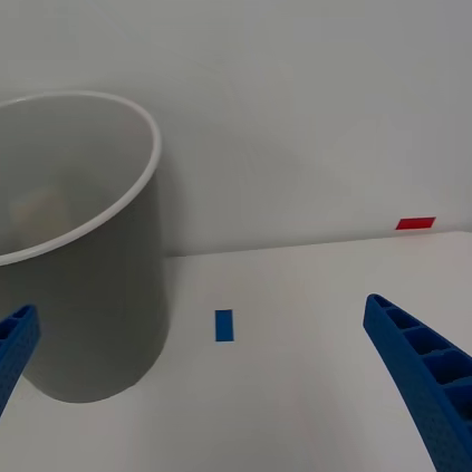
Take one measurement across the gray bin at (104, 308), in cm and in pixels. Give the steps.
Physical size: about 27.9 cm
Edge pixels: (44, 95), (56, 398)
Apparent size = sqrt((56 - 44)^2 + (398 - 95)^2) = 303 px
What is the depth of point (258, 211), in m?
0.51
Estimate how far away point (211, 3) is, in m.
0.36
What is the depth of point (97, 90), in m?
0.41
